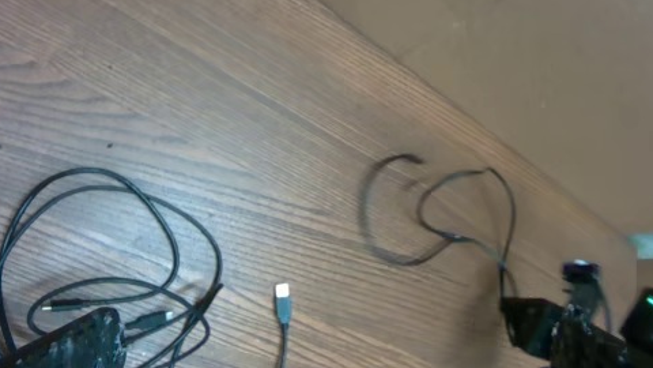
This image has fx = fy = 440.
Depth estimate for the spot at column 187, row 284, please. Round it. Use a full sentence.

The spot at column 187, row 284 sits 44 centimetres from the camera.

Q: distance between the spot at column 187, row 284 and the spot at column 494, row 269? Round it. Reply in plain English.

Straight-line distance, the spot at column 187, row 284 to the spot at column 494, row 269: 47 centimetres.

At what distance from the camera does the spot at column 53, row 277 appear? Round it. Use a full sentence.

The camera is separated from the spot at column 53, row 277 by 39 centimetres.

In the actual world, the spot at column 403, row 311 is how far from the spot at column 53, row 277? Round it. Use a full sentence.

Measured in 3D, the distance from the spot at column 403, row 311 to the spot at column 53, row 277 is 40 centimetres.

Please tell me the depth of the spot at column 403, row 311 as seen from the camera. Round it. Use a full sentence.

The z-distance from the camera to the spot at column 403, row 311 is 58 centimetres.

